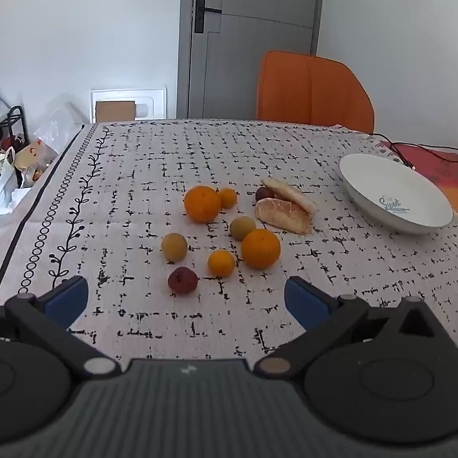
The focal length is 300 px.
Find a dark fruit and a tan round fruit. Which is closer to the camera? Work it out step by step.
Dark fruit: at (182, 281), depth ≈ 24.8 cm
Tan round fruit: at (174, 244), depth ≈ 28.6 cm
Compare the depths: 24.8 < 28.6
Closer: dark fruit
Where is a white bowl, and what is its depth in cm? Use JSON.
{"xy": [397, 195], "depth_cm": 40.9}
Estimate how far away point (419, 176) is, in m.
0.41
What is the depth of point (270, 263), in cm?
27.7
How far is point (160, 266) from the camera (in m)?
0.28
